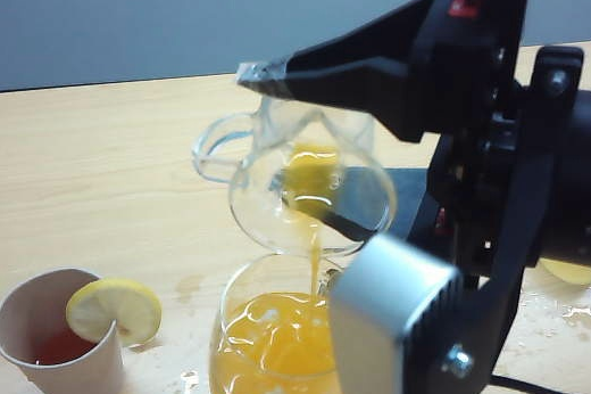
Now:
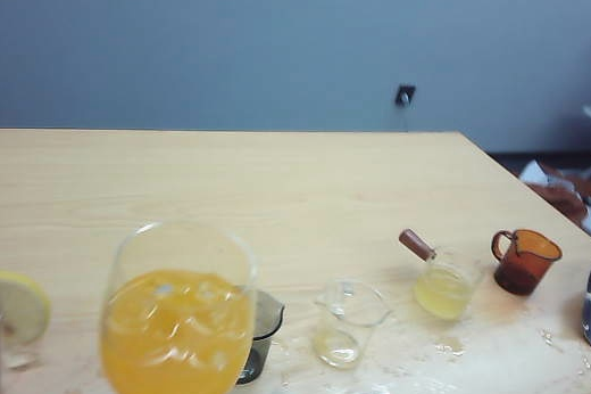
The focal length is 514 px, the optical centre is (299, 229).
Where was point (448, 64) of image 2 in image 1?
out of view
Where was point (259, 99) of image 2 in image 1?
[352, 5]
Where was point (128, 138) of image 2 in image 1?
[221, 85]
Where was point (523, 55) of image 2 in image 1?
out of view
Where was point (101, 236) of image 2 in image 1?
[203, 202]
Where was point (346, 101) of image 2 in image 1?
out of view
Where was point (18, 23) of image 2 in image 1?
out of view
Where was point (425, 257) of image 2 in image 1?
hidden
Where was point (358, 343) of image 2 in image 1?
hidden
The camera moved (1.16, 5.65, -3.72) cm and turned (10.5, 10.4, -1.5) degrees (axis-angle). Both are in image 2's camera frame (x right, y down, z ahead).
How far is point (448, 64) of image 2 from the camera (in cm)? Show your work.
In image 1: out of view, so can't triangulate
Estimated depth ≈ 232.5 cm
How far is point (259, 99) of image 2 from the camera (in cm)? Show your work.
In image 1: (352, 5)
Lens distortion: small
Without the rotation = (352, 5) rotated by (-10.5, -10.4, 1.5) degrees = (262, 111)
Shift in y = 111 - 99 = 12 px
Pixels from centre = 111 - 229 = -118 px
Depth = (focal length * move down - pixels from centre * move ahead) / shift = (514 * 5.65 - (-118) * (-3.72)) / 12 = (2904.1 - 438.96) / 12 = 2465.14 / 12 = 205.4 cm
